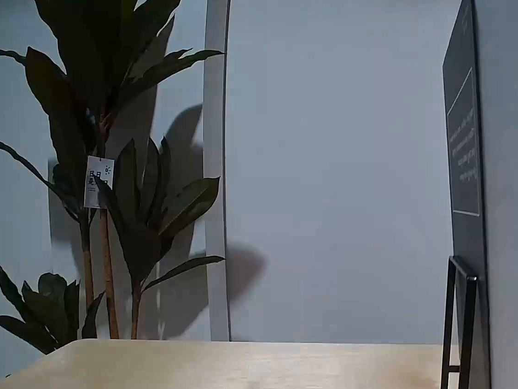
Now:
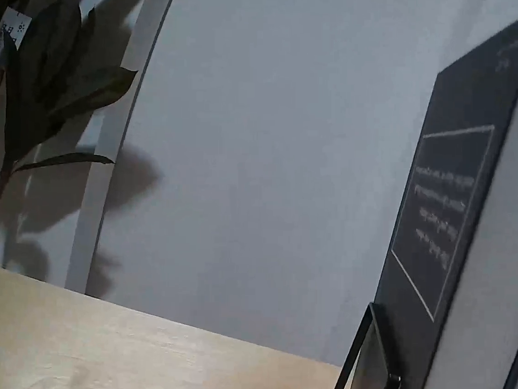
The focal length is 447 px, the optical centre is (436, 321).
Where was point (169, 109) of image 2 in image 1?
[255, 202]
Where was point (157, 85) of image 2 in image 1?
[238, 183]
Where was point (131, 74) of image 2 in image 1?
[215, 181]
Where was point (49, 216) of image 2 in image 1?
[185, 318]
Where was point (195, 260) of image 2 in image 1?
[315, 321]
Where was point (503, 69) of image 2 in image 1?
[465, 30]
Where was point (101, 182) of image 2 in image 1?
[219, 278]
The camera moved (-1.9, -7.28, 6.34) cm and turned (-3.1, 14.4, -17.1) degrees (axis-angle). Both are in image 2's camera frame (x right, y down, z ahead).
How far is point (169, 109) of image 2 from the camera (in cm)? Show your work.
Same point in image 1: (255, 202)
Lens distortion: too large to triangulate
Estimated depth ≈ 118.5 cm
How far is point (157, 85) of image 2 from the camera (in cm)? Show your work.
Same point in image 1: (238, 183)
Lens distortion: too large to triangulate
Estimated depth ≈ 115.1 cm
